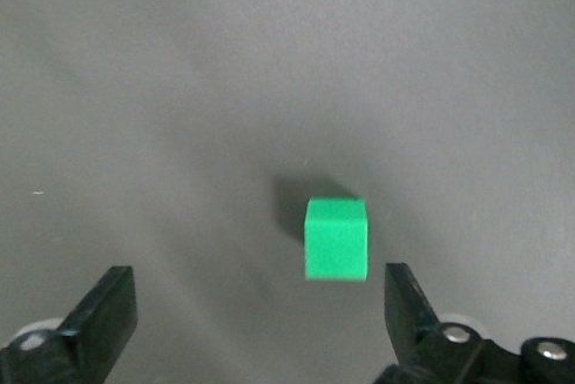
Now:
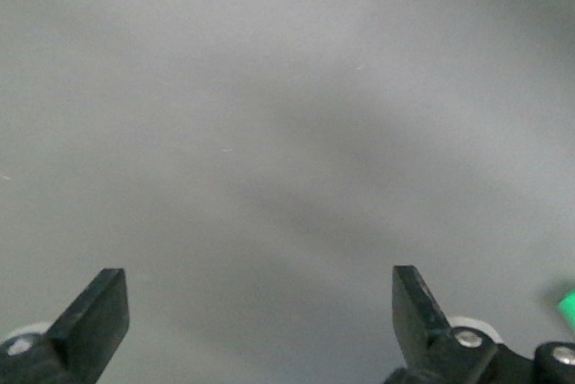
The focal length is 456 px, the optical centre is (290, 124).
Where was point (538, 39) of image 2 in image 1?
out of view
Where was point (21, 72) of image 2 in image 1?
[125, 70]
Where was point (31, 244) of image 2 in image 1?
[31, 286]
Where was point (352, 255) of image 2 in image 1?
out of view
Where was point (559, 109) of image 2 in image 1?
out of view
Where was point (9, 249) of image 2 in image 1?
[1, 281]
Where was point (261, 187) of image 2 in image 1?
[367, 332]
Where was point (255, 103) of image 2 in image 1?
[411, 228]
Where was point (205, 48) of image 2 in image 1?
[381, 136]
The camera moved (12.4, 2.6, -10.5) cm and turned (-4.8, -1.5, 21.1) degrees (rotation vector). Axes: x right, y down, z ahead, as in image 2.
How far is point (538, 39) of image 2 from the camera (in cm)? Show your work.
In image 1: out of view, so can't triangulate
Estimated depth ≈ 36.0 cm
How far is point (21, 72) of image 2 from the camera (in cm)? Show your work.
In image 1: (125, 70)
Lens distortion: small
With the camera's turn undone = (125, 70) rotated by (4.8, 1.5, -21.1) degrees = (122, 94)
Parallax in x = 122 - 21 = 101 px
Pixels from centre = 122 - 290 = -168 px
Depth = (focal length · move right - pixels from centre · move ahead) / parallax = (456 · 12.4 - (-168) · (-10.5)) / 101 = (5654.4 - 1764) / 101 = 3890.4 / 101 = 38.5 cm
